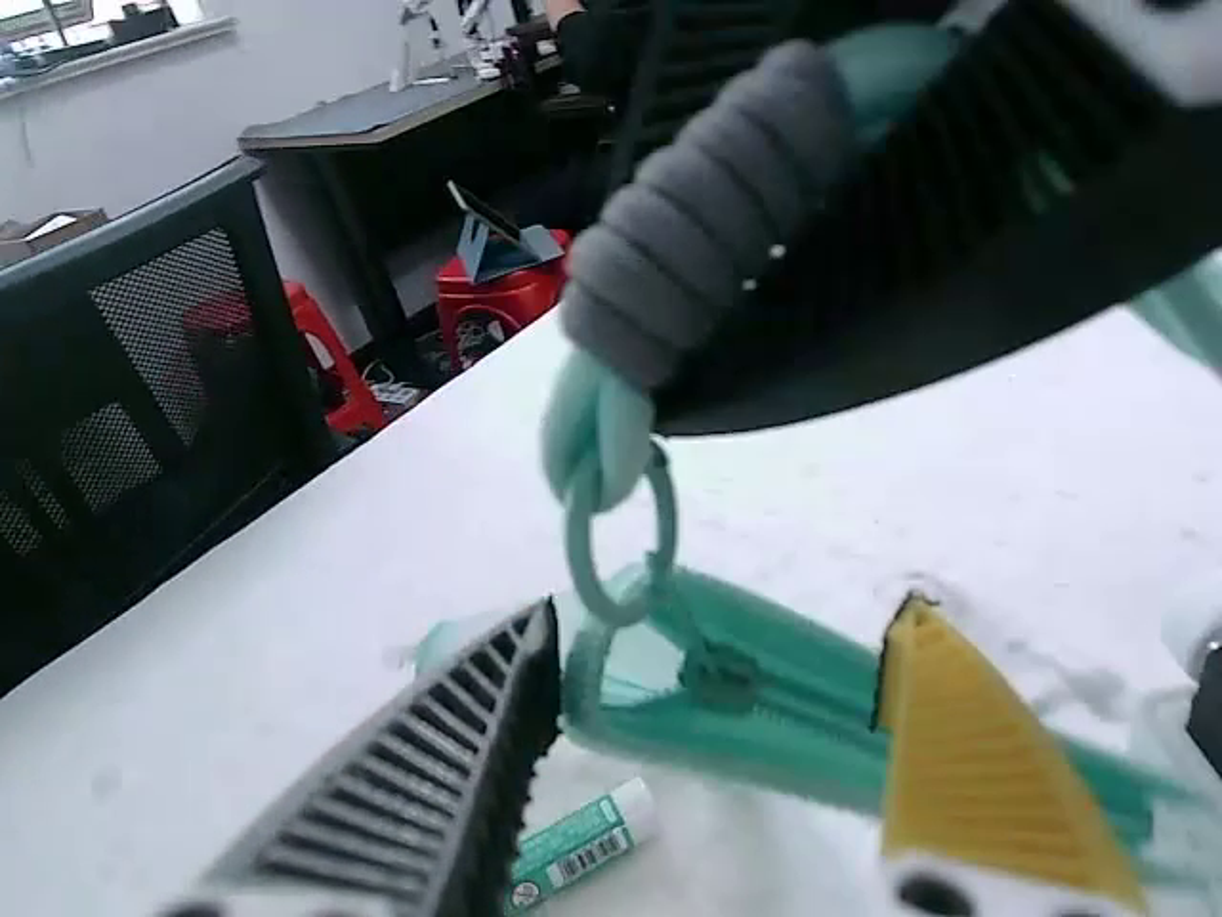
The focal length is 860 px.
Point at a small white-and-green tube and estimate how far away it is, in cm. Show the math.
Location: (573, 853)
Opposite edges: (558, 820), (591, 871)
Size in the image = √((591 − 558)² + (871 − 820)²) = 61 px
Real size ≈ 2.0 cm
Distance = focal length × real size / size in the image = 860 × 2.0 / 61 = 28.2 cm
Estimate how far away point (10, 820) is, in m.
0.382
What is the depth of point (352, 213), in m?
1.980
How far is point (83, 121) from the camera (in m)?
1.801
